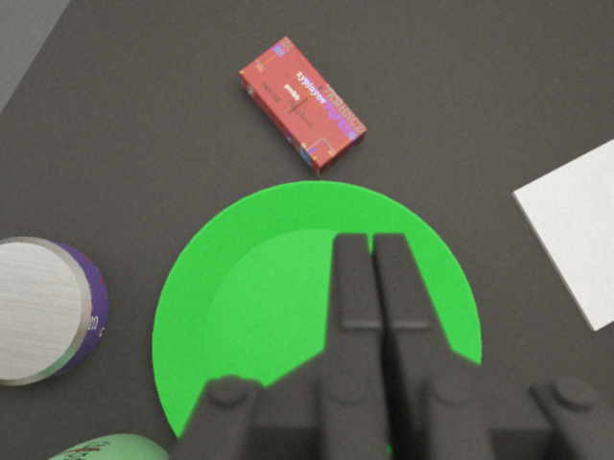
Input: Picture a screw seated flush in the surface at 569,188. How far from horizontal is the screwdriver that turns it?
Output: 90°
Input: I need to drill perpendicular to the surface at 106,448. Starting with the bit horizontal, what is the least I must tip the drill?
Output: 2°
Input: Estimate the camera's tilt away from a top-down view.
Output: 8°
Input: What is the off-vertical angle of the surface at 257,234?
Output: 59°
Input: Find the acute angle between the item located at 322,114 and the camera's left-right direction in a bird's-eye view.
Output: 51°
